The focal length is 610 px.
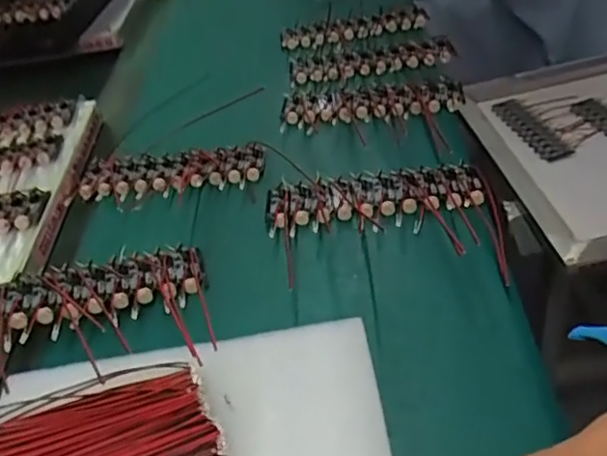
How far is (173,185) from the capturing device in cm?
50.1

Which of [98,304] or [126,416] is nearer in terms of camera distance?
[126,416]

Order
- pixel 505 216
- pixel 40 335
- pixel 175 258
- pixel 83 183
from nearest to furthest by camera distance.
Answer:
pixel 40 335
pixel 175 258
pixel 83 183
pixel 505 216

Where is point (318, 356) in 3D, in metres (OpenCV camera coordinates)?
(0.009, 0.074, 0.347)

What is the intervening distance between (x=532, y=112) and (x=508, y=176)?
7.47 inches

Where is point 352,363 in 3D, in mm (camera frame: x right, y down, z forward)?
(28, 76, 341)

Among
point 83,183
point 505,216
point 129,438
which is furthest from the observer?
point 505,216

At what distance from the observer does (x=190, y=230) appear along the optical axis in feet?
1.507

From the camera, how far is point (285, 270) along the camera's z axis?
0.417 meters

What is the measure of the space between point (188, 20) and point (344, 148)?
45.6 cm

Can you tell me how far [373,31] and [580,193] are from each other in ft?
1.242

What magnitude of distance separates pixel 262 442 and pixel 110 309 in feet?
0.476

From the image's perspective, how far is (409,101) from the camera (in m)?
0.547

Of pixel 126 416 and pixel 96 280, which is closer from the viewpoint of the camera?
pixel 126 416

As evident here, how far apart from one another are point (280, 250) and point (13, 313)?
179mm

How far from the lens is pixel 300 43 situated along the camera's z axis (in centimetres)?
66.6

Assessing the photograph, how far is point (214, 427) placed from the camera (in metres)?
0.310

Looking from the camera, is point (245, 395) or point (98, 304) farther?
point (98, 304)

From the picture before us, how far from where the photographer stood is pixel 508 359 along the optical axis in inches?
12.92

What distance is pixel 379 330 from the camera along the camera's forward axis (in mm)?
364

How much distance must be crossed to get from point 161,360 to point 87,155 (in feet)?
0.897

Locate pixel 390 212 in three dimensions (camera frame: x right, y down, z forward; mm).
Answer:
(63, -12, 442)

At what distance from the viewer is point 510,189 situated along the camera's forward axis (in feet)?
2.660
